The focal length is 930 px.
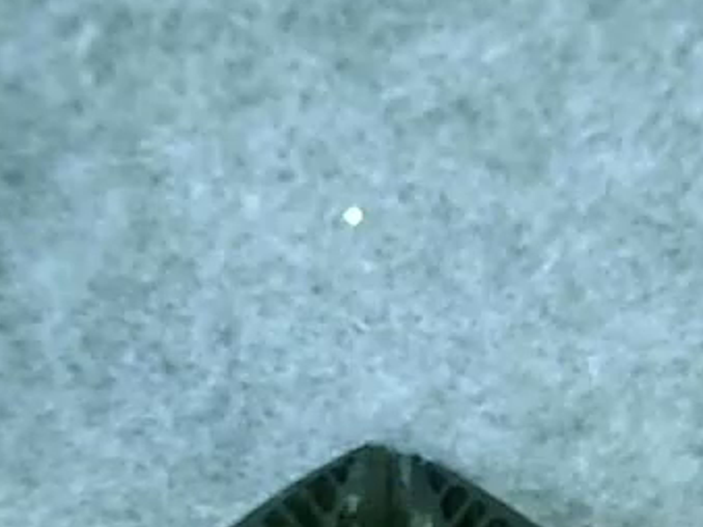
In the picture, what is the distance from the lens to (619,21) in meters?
0.108

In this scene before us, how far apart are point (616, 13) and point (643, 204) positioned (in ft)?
0.077

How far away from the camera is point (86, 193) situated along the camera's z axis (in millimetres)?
126

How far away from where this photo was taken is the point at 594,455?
128mm

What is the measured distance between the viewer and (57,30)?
0.119m

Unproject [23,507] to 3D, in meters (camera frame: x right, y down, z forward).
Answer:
(-0.048, 0.036, 0.145)

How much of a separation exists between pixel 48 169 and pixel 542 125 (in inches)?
2.45

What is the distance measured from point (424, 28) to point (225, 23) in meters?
0.023

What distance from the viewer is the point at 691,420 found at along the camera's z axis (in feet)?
0.407

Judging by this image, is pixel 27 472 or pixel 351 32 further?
pixel 27 472

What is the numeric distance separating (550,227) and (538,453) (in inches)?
1.32

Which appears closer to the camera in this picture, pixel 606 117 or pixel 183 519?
pixel 606 117

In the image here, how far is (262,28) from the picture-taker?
0.375 feet

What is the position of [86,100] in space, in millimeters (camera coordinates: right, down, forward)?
(-32, -20, 121)

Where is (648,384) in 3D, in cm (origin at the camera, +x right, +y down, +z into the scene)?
(4.0, 1.6, 12.3)

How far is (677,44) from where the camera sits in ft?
0.353

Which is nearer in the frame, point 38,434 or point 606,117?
point 606,117

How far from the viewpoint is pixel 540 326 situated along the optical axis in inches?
4.83

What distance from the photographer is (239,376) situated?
0.433 ft

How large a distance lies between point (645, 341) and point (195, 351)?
6.1cm

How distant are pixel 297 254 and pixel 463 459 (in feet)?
0.123
